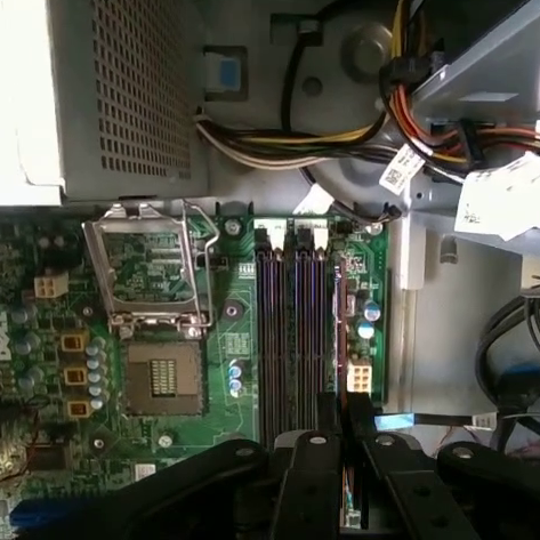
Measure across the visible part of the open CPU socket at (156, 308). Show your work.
Actual size ≈ 5.3 cm
Endpoints: (105, 308), (212, 308)
Size in the image = 212 - 105 = 107 px
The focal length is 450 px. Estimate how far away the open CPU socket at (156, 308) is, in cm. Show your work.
Distance = focal length × actual size / size in the image = 450 × 5.3 / 107 = 22.3 cm
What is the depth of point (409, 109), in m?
0.185
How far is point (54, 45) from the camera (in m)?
0.081
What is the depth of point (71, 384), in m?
0.232
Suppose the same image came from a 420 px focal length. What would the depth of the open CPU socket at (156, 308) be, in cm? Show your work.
Distance = focal length × actual size / size in the image = 420 × 5.3 / 107 = 20.8 cm
